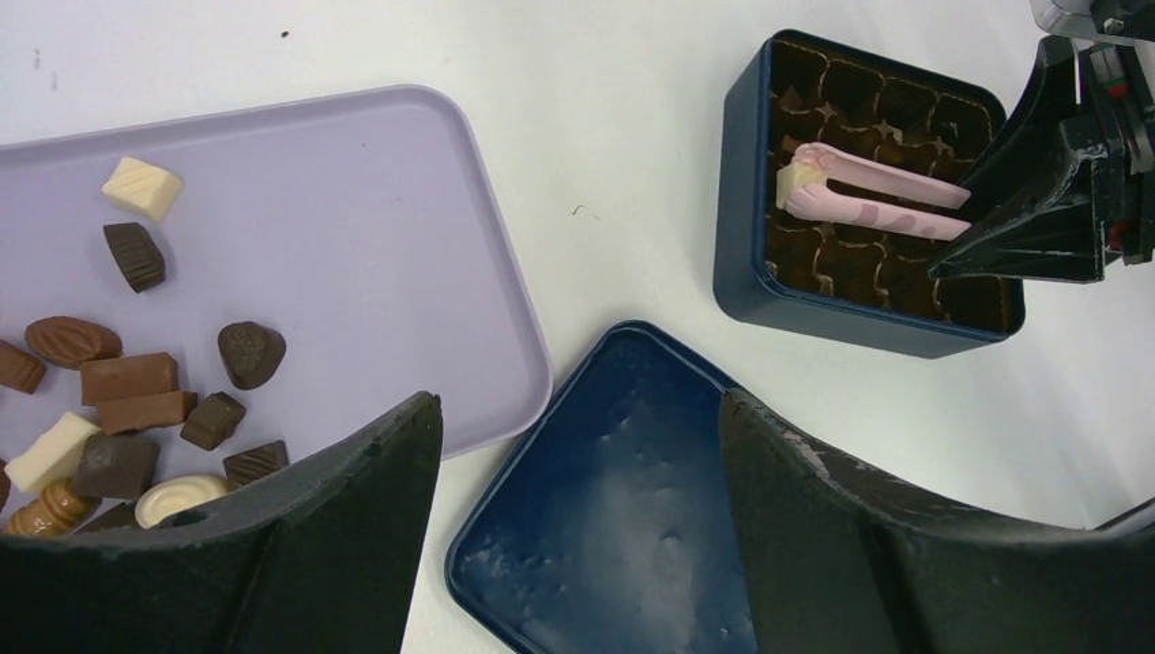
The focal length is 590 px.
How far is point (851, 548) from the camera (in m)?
0.075
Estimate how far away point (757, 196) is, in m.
0.342
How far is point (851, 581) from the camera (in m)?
0.075
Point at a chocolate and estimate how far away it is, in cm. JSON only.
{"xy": [70, 341], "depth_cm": 27.4}
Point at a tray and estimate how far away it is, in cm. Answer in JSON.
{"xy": [595, 564], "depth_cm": 31.8}
